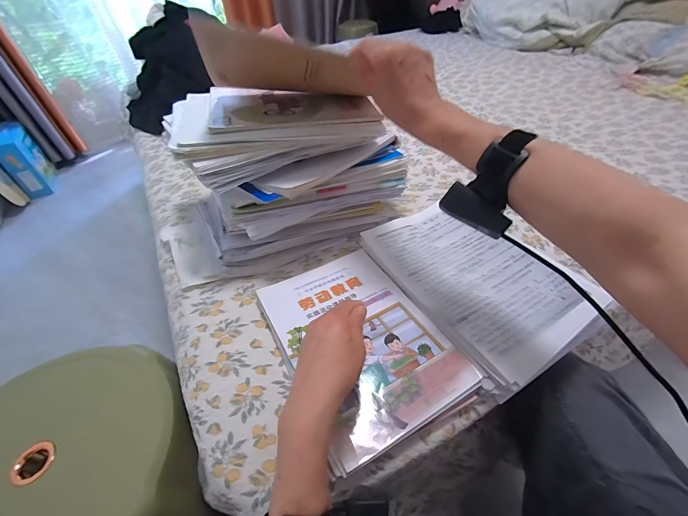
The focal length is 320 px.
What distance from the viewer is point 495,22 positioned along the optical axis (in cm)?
145.0

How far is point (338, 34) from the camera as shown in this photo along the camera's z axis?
225.2 centimetres

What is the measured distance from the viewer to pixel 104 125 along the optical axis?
201.8 centimetres

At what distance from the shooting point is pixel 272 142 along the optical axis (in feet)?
1.46

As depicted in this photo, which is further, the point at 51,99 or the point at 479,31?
the point at 51,99

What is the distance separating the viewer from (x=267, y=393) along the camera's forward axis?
0.37 meters

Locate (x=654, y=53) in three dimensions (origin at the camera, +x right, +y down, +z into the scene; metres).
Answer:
(1.120, -0.740, 1.143)

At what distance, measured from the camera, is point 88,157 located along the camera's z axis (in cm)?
200.2

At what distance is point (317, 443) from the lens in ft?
0.79

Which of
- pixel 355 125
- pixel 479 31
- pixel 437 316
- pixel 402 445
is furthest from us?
pixel 479 31

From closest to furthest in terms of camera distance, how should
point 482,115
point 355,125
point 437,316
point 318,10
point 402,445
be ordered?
point 402,445 < point 437,316 < point 355,125 < point 482,115 < point 318,10

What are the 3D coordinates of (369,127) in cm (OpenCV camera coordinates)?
(3.9, -19.6, 47.6)

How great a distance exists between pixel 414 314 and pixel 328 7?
2.55 m

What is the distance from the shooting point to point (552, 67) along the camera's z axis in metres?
1.23

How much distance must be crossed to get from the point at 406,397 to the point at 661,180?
29.90 inches

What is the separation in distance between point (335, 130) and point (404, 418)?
389 millimetres

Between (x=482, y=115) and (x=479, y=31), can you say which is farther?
(x=479, y=31)

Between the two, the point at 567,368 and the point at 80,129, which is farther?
the point at 80,129

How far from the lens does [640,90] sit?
104.2 centimetres

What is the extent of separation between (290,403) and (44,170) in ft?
7.27

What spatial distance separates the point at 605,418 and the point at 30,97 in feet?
8.59

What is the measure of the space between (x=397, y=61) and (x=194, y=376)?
17.08 inches

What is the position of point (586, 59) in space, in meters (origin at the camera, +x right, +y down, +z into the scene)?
(0.946, -0.774, 1.237)
